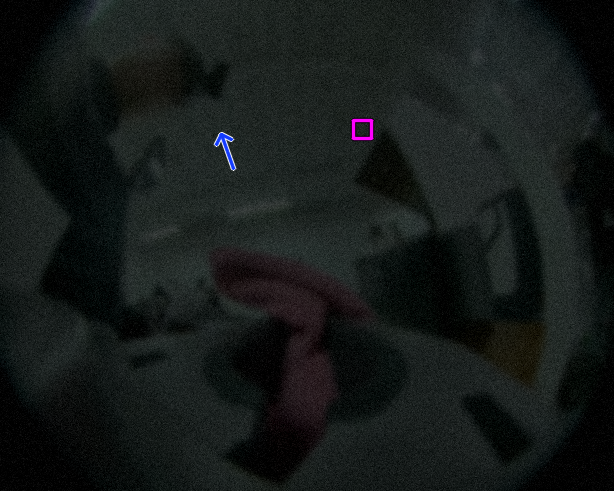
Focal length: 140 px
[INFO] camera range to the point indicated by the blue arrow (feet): 5
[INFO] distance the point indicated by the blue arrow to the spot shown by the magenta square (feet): 6
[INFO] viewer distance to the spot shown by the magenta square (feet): 5
